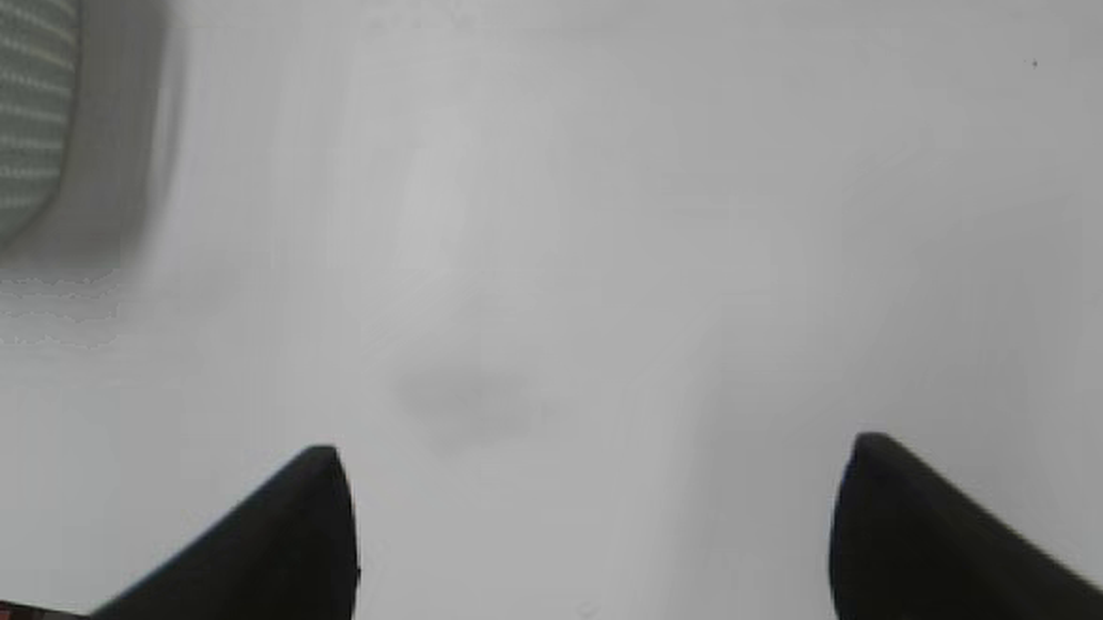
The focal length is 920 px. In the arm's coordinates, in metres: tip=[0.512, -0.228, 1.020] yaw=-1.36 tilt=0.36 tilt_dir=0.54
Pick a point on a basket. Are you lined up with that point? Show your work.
Basket: at (31, 77)
Where the gripper would land: (659, 336)
Error right in the picture ≈ -0.222 m
Error up in the picture ≈ 0.096 m
Picture right, in the arm's axes = (cos(yaw), sin(yaw)) = (cos(-1.36), sin(-1.36)) = (0.209, -0.978)
Picture up, in the arm's axes = (-sin(yaw), cos(yaw)) = (0.978, 0.209)
Move = error right × picture right + error up × picture up = -0.222 × (0.209, -0.978) + 0.096 × (0.978, 0.209) = (0.047, 0.237) m
New position = tip + move = (0.512, -0.228) + (0.047, 0.237) = (0.559, 0.009) m
Distance to move = √(0.047² + 0.237²) = 0.242 m
Lined up (within 0.02 m)? 0.242 ≥ 0.02, so no
